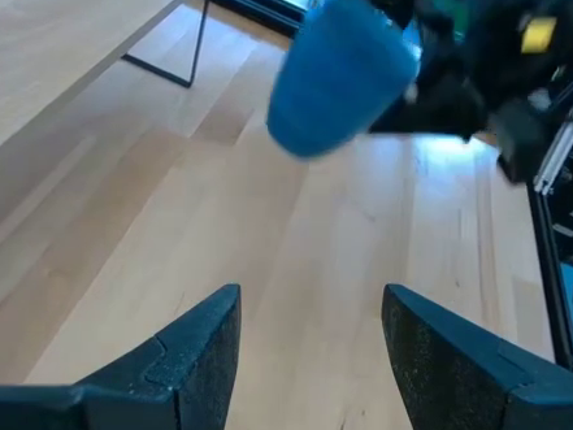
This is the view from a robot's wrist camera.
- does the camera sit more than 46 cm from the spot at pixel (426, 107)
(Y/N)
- N
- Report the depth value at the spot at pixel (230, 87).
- 58 cm
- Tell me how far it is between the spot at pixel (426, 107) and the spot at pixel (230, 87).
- 32 cm
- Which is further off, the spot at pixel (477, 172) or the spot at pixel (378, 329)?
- the spot at pixel (477, 172)
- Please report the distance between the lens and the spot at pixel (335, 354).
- 39 cm
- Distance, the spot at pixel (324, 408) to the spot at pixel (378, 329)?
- 10 cm
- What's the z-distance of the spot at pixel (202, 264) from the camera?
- 39 cm
